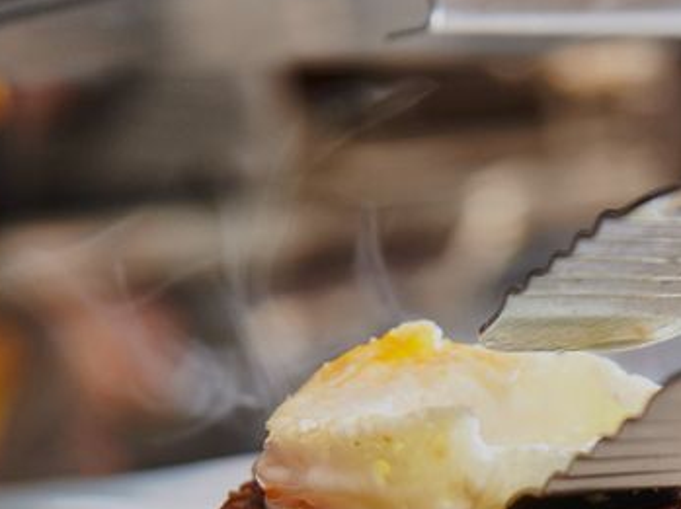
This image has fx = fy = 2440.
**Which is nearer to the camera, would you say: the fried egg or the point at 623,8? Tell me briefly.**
I'd say the fried egg.

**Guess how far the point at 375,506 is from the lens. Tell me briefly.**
Maybe 461 mm.

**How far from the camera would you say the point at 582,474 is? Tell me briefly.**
Estimated at 425 mm.

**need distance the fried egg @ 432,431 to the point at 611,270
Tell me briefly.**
My estimate is 62 mm.

